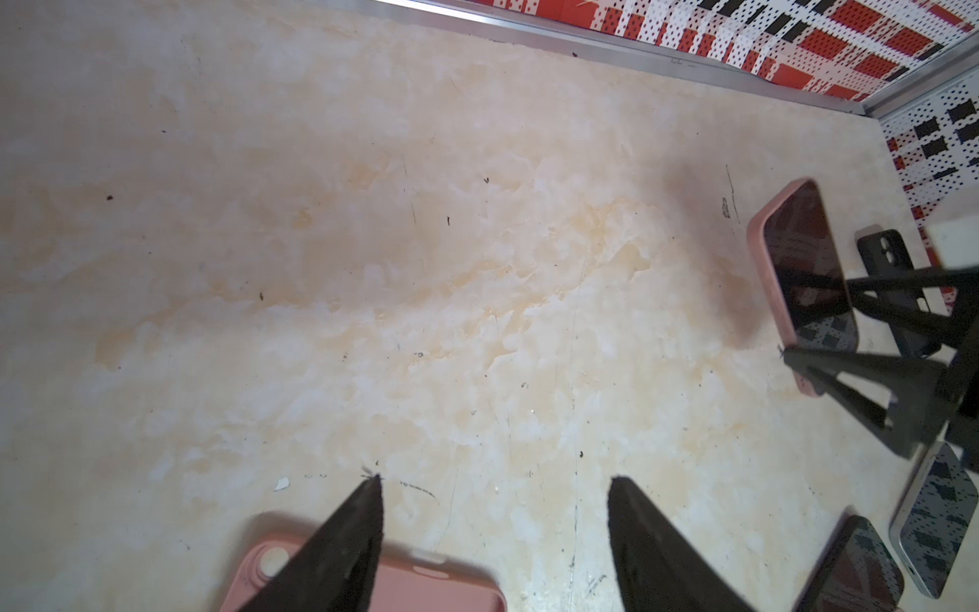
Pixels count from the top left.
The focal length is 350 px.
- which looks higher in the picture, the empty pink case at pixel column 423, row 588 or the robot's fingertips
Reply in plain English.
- The robot's fingertips are higher in the picture.
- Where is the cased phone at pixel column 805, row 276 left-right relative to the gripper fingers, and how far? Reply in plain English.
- The lateral offset of the cased phone at pixel column 805, row 276 from the gripper fingertips is 0.224 metres right.
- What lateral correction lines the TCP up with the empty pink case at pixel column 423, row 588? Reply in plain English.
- Seen from the wrist camera, the empty pink case at pixel column 423, row 588 is offset from the fingertips by 0.042 metres left.
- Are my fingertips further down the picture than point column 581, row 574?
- No.
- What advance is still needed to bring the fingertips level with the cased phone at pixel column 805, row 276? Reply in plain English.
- The axial distance from the jaws to the cased phone at pixel column 805, row 276 is 0.165 metres.
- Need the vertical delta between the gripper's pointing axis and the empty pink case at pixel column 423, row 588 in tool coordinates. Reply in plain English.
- Looking through the wrist camera, the vertical separation between the gripper's forward line and the empty pink case at pixel column 423, row 588 is 0.145 metres down.
